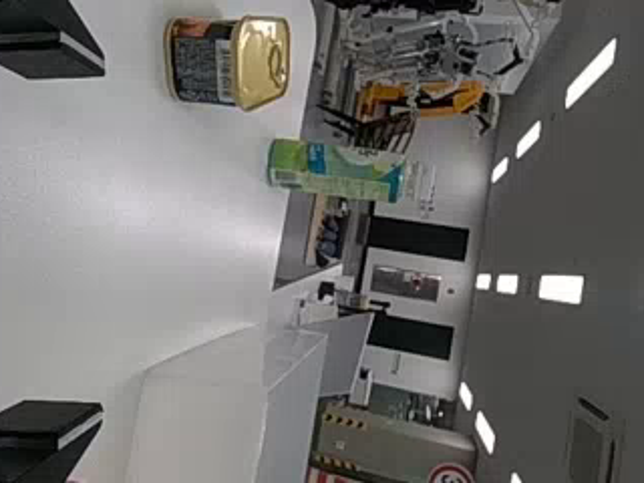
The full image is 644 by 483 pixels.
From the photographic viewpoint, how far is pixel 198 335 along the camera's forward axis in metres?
0.384

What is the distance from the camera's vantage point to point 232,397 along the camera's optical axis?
0.944 ft

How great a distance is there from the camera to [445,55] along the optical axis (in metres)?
3.568

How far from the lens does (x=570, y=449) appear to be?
384.2 cm

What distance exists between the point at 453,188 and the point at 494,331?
153.20 inches

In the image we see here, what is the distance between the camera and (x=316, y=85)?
152.22 inches

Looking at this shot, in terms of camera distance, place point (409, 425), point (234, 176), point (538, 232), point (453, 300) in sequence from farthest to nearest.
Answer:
point (453, 300) → point (409, 425) → point (538, 232) → point (234, 176)

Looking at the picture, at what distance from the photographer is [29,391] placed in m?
0.208

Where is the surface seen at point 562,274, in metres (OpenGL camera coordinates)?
(2.703, -0.373, -4.907)

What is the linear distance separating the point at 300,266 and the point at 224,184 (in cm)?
415.7

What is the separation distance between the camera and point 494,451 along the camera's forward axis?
6.279m

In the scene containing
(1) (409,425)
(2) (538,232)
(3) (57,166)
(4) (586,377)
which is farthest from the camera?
(1) (409,425)

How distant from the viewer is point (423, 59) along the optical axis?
146.06 inches

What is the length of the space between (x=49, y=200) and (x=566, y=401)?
494.5 cm

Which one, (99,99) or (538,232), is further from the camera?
(538,232)

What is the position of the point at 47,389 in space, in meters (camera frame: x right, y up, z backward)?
(-0.140, -0.076, -0.219)

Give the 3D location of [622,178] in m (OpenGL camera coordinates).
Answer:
(2.673, 0.566, -3.870)

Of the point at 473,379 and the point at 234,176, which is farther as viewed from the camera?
the point at 473,379

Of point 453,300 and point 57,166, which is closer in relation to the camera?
point 57,166

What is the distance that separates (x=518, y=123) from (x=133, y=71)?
30.179ft

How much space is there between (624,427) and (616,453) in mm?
218

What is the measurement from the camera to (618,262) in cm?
368.2
